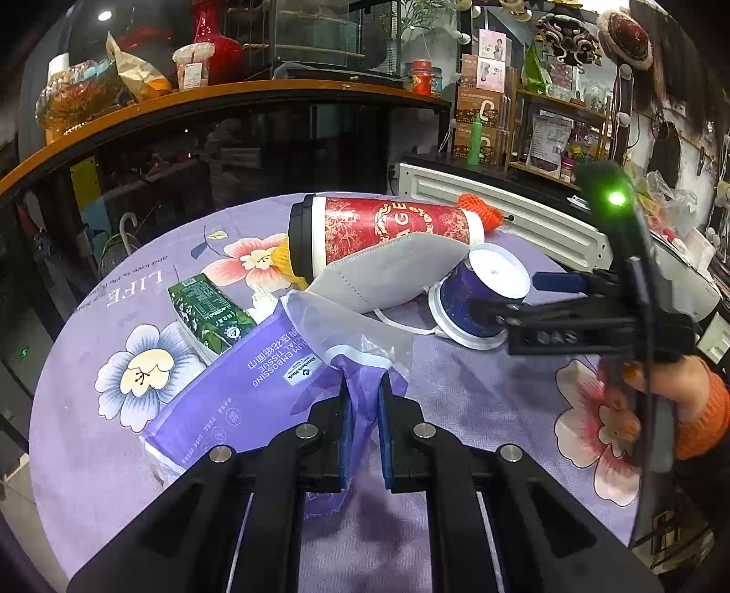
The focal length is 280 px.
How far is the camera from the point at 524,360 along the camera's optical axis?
22.7cm

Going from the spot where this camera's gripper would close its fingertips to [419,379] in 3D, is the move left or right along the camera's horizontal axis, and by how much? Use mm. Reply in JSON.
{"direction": "right", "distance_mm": 43}

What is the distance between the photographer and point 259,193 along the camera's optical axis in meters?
1.661

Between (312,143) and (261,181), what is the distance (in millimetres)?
438

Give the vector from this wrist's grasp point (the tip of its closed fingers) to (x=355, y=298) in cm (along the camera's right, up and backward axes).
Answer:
(-0.8, 4.2, -10.0)

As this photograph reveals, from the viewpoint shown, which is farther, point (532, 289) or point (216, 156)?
point (216, 156)

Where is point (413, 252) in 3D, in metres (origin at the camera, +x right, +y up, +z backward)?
(0.035, 0.040, -0.201)

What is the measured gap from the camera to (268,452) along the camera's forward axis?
0.219 ft

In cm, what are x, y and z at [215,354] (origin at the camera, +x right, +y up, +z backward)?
(-10.4, -3.3, -17.1)

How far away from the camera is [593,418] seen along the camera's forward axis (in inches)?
6.72

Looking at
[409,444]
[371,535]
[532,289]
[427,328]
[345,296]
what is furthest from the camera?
[532,289]

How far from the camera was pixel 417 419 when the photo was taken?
0.087 m

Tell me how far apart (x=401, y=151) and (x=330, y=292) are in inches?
55.86

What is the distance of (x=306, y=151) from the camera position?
143.6 cm

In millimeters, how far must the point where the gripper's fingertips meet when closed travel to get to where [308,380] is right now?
32

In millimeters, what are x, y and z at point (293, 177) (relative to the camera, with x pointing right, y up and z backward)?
(-426, 760, -1489)

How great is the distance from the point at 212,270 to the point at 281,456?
33.7cm

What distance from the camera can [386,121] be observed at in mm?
1264

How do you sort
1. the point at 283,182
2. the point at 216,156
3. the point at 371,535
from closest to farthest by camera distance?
the point at 371,535 < the point at 283,182 < the point at 216,156

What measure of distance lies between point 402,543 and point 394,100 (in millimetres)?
1181

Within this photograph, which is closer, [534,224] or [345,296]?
[345,296]

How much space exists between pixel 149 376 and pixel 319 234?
20.7cm

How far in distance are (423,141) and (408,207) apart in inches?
50.04

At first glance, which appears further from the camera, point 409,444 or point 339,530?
point 339,530

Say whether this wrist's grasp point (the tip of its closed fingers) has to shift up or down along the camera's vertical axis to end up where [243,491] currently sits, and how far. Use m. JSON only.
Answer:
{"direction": "down", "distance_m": 0.018}

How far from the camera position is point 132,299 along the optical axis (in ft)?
0.922

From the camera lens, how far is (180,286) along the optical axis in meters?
0.222
